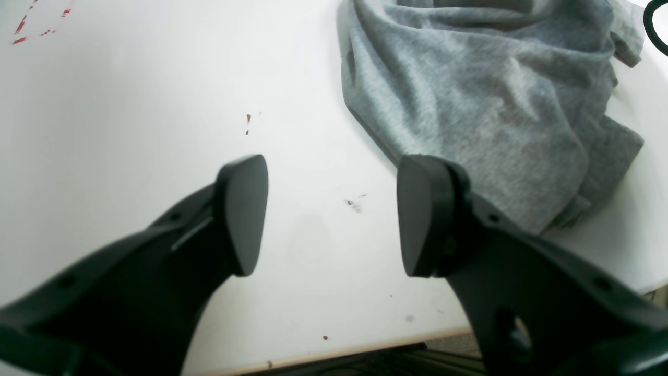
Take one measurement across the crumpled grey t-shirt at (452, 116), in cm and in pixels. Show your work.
Actual span ≈ 21.8 cm
Edge pixels: (355, 116), (608, 116)
Span in the image = 608 - 355 = 253 px
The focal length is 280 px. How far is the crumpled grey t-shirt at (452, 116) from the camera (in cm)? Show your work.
Depth = focal length × actual span / span in the image = 280 × 21.8 / 253 = 24.1 cm
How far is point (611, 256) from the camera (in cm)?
19.5
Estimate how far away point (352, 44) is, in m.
0.277
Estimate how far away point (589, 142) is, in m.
0.229
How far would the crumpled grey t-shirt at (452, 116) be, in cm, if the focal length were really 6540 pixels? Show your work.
Depth = focal length × actual span / span in the image = 6540 × 21.8 / 253 = 563.5 cm
